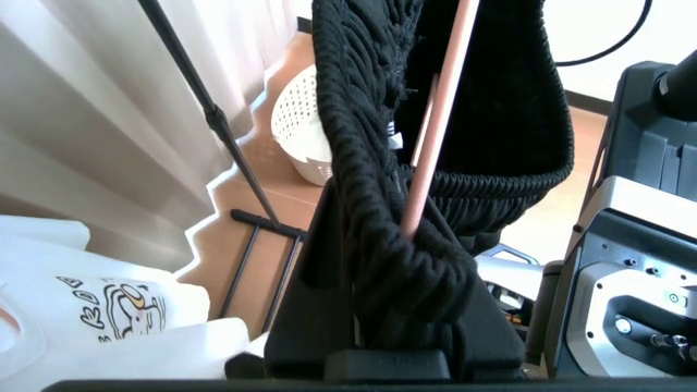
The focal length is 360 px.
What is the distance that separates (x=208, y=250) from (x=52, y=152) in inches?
29.46

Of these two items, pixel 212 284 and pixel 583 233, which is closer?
pixel 583 233

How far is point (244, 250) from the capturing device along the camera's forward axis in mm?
1356

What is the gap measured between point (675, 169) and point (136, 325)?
82.8cm

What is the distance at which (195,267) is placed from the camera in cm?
133.8

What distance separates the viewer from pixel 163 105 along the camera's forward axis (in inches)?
36.17

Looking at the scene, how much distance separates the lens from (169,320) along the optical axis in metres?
0.683

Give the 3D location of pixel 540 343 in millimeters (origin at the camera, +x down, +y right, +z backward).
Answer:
(208, 275, -491)

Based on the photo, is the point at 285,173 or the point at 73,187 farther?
the point at 285,173

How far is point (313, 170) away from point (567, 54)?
1095 millimetres

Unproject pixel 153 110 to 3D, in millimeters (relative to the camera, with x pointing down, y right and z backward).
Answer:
(-219, -490, -888)

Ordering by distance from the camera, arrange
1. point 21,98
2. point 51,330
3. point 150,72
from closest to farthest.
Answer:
1. point 51,330
2. point 21,98
3. point 150,72

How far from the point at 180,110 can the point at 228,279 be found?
0.646 meters

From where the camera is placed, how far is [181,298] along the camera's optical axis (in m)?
0.757

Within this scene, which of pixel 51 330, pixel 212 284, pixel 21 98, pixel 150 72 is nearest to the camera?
pixel 51 330

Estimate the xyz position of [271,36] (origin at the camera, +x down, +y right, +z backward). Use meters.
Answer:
(-0.636, -0.294, -1.391)

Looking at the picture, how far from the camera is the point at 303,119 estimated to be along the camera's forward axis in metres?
1.447

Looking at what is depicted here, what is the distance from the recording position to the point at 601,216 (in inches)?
17.90

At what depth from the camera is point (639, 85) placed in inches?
20.13

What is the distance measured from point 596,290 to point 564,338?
7.1 centimetres

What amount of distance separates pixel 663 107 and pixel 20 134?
1.018 metres

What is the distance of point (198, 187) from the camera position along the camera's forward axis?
129.1 centimetres

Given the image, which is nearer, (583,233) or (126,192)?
(583,233)
